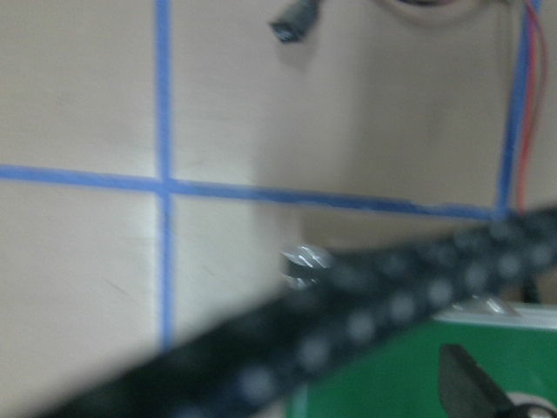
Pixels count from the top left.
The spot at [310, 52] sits 0.269m from the camera.
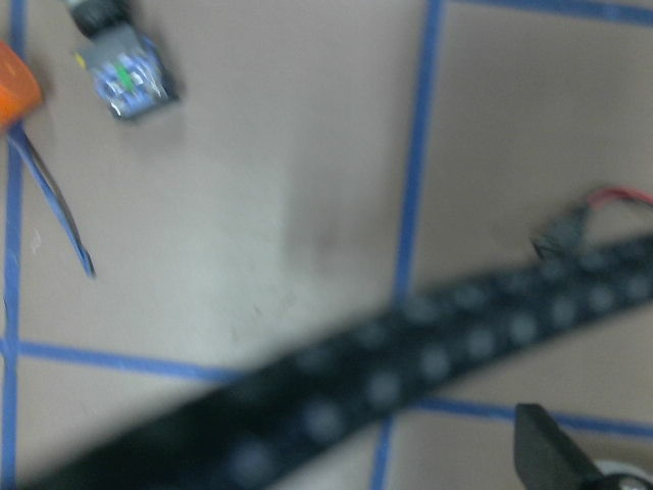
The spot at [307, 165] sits 0.293m from the camera.
